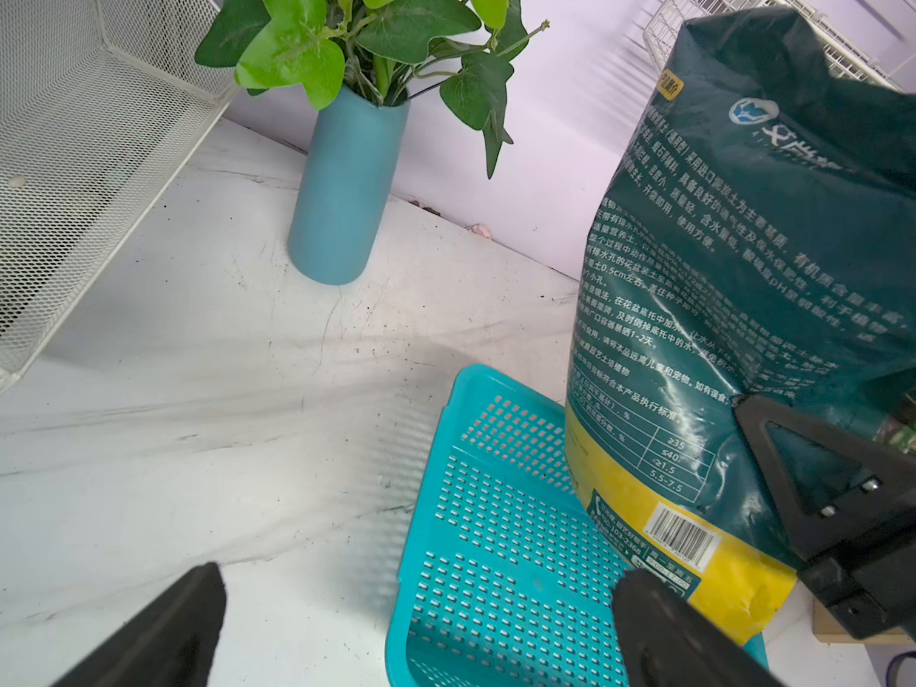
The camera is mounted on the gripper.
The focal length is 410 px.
Input: up or down, tool frame, gripper line to the teal basket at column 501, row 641, how far
Output: 30.8 cm down.
Input: How far in front of the tool tip does the teal basket sit along the gripper's pointing direction, ignoring sideways offset?
Output: 16.9 cm.
Input: Which sits nearest the claw tips: the tall dark green fertilizer bag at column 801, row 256 or the blue pot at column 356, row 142?
Output: The tall dark green fertilizer bag.
Input: L/R offset to the teal basket from the tips?
Output: 6.9 cm right.
